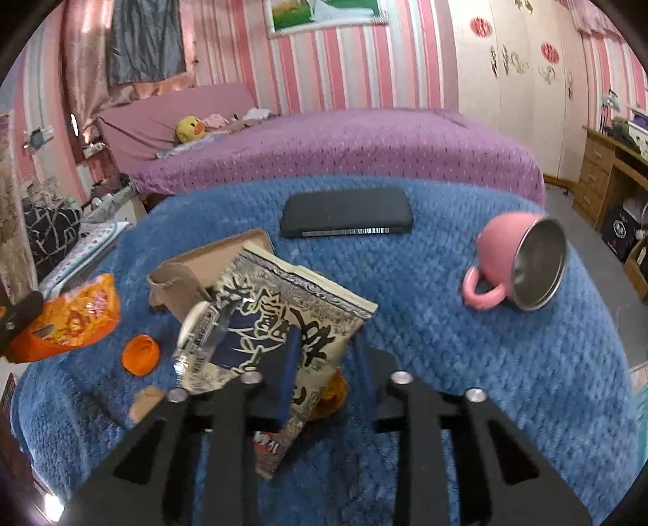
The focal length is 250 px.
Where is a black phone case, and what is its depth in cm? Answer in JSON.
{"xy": [346, 212], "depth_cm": 28.1}
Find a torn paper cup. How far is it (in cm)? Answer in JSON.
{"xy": [177, 292], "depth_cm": 17.3}
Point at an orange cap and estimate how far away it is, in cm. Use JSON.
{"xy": [139, 356], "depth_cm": 16.9}
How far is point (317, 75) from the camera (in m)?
2.126
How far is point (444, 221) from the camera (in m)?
0.265
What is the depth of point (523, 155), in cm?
63.8
